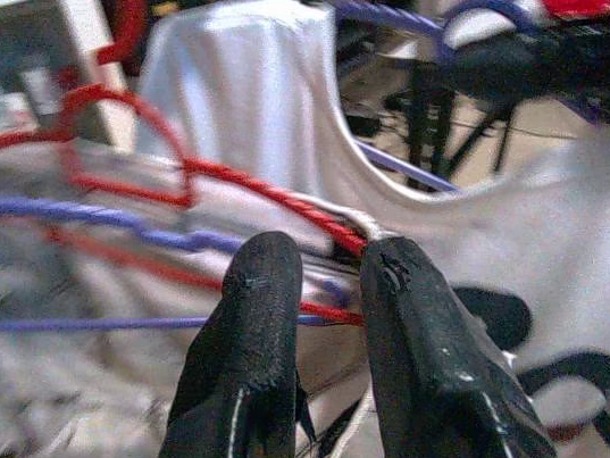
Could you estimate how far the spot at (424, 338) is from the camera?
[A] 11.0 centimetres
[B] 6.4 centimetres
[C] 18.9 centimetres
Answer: [B] 6.4 centimetres
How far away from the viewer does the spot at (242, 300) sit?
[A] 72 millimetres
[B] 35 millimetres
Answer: [A] 72 millimetres
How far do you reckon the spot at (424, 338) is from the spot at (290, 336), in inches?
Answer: 0.7 inches
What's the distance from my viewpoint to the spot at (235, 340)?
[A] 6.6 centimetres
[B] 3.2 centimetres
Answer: [A] 6.6 centimetres
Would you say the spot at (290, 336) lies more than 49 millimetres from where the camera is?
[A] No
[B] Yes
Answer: [B] Yes
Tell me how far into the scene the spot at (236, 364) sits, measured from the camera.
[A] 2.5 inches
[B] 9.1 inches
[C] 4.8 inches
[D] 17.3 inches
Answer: [A] 2.5 inches
